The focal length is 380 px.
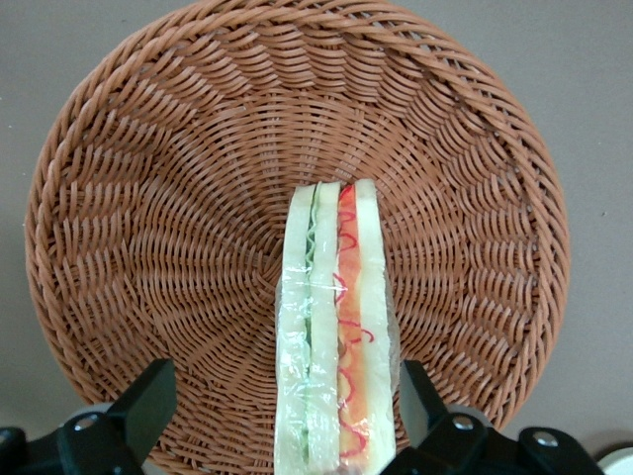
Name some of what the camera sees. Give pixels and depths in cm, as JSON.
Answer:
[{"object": "basket", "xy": [148, 198], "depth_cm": 24.4}, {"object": "sandwich", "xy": [331, 335], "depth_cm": 17.3}]

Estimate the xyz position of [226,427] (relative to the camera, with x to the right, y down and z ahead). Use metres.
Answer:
(-0.064, 0.128, 0.265)

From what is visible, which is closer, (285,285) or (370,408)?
(370,408)

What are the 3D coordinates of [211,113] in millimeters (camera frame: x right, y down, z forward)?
(-65, -78, 231)

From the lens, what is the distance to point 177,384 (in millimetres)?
265

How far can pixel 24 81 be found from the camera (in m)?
0.24

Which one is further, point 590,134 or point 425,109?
point 590,134

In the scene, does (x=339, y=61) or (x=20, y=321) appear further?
(x=20, y=321)

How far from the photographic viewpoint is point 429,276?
24.3 centimetres

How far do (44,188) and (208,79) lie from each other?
10.5 centimetres

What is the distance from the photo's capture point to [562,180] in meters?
0.24

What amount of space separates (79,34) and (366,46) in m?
0.18

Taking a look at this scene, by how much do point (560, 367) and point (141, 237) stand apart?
0.30 meters

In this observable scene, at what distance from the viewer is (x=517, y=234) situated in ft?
0.67

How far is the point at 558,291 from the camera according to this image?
0.20 m

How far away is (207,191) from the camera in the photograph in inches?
9.36

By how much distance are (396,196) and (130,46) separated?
0.521 feet

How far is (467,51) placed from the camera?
0.17 meters
